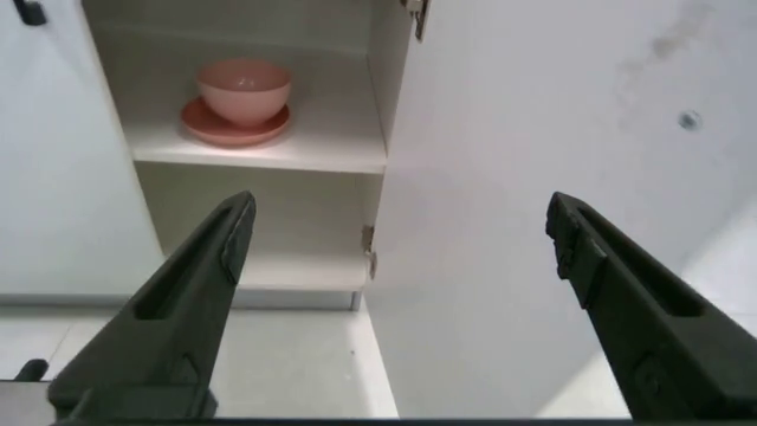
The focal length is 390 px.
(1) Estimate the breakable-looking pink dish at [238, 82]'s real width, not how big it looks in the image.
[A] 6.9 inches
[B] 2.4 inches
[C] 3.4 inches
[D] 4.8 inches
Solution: [D]
